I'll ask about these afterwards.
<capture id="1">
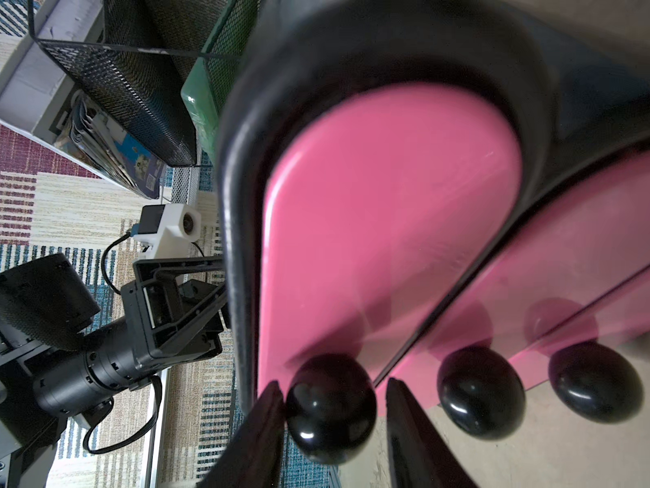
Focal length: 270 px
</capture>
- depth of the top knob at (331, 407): 8 centimetres
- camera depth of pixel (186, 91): 28 centimetres
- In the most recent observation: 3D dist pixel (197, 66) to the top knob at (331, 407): 32 centimetres
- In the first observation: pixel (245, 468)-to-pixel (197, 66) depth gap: 22 centimetres
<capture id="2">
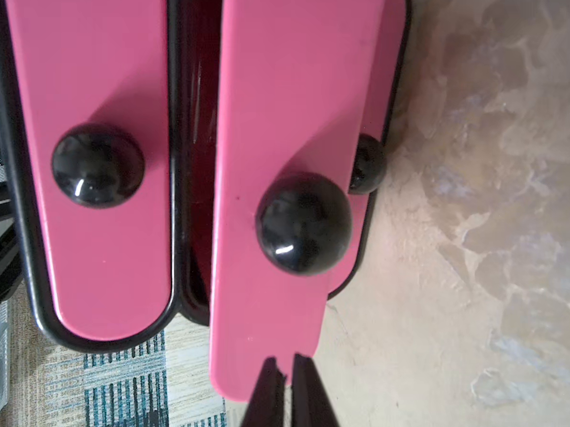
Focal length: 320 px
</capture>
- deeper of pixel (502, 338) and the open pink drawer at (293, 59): pixel (502, 338)
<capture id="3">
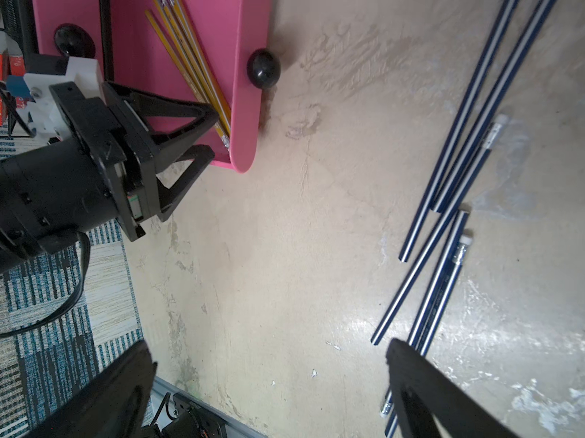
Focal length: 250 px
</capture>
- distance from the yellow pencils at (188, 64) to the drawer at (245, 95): 9 centimetres
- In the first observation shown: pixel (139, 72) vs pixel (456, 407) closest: pixel (456, 407)
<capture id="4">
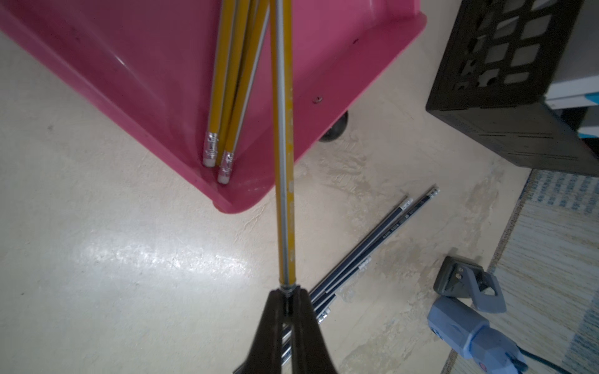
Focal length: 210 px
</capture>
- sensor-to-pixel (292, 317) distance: 8 centimetres
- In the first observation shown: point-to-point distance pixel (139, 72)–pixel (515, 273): 39 centimetres
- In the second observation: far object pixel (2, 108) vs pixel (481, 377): pixel (481, 377)
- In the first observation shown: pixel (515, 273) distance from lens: 7 centimetres
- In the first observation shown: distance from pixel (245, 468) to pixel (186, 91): 32 centimetres
